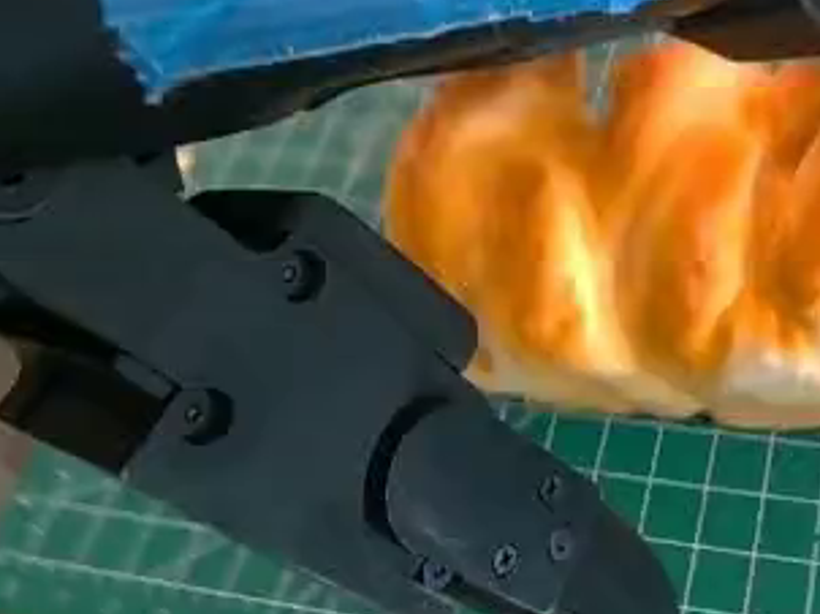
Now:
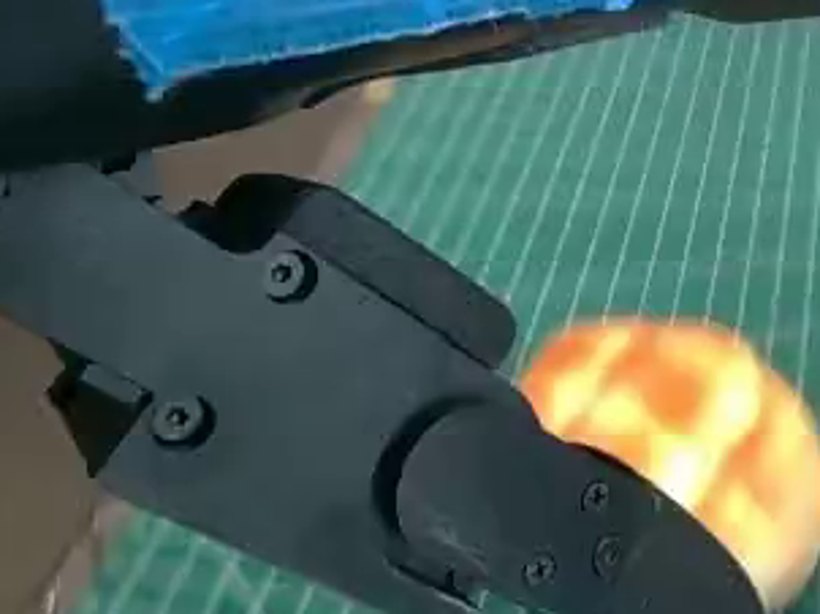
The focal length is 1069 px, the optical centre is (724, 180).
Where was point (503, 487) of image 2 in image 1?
on the gripper
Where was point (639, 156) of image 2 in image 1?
out of view
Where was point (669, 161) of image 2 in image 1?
out of view
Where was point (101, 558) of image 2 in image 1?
out of view
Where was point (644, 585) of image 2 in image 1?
on the gripper
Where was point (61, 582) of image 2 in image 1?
out of view
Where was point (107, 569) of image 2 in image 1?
out of view
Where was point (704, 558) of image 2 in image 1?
on the gripper
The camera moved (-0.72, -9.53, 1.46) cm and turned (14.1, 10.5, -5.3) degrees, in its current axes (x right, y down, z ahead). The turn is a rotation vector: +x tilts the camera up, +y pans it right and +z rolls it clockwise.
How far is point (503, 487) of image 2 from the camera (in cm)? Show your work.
In image 1: it moves with the camera, so can't triangulate
Estimated depth: about 9.1 cm
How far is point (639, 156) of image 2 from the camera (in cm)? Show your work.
In image 1: out of view, so can't triangulate
Estimated depth: about 35.5 cm
